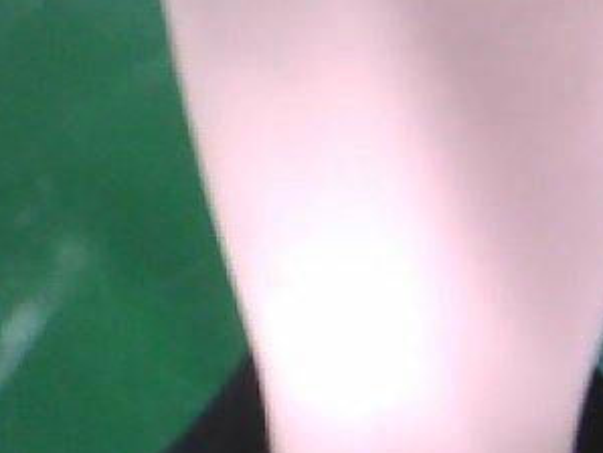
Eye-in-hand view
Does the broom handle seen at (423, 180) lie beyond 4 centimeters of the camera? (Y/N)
Y

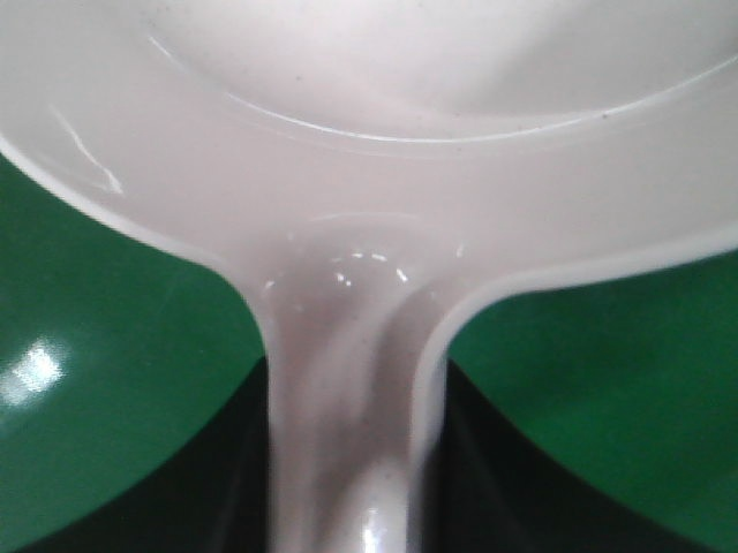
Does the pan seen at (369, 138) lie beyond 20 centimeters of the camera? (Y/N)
N

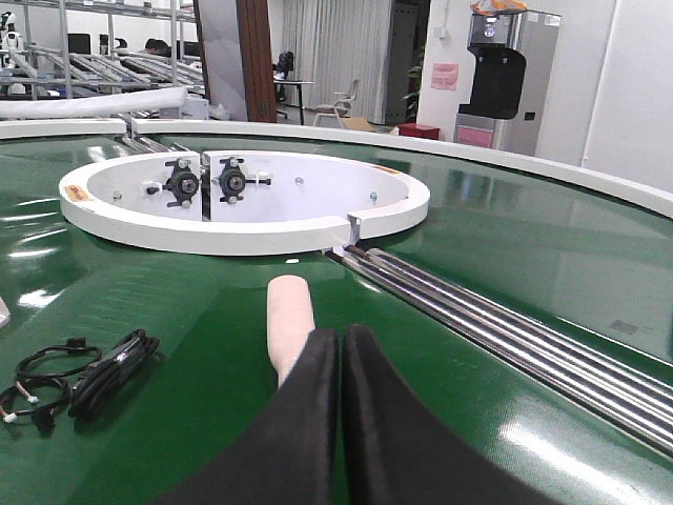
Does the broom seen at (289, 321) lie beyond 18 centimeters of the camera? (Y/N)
Y

